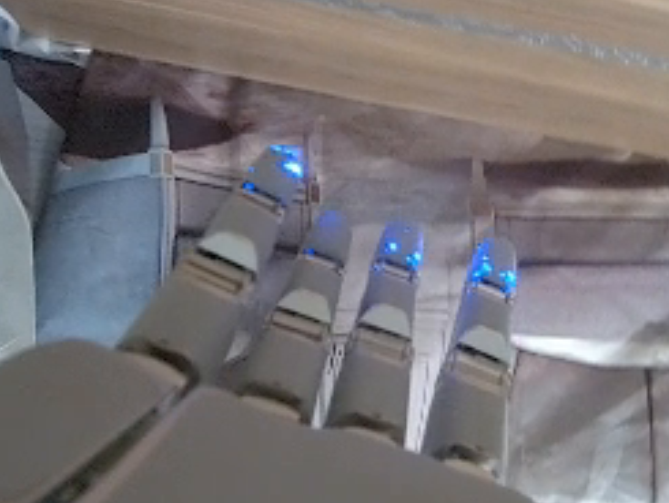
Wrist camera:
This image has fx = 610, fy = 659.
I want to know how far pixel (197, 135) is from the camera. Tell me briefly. Its depth is about 71.3 cm.
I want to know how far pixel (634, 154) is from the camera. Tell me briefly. Its depth is about 65.9 cm.
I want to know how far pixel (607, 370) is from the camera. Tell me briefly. Its depth is about 65.1 cm.
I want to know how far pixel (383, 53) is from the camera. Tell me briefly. Its depth is about 52.6 cm.
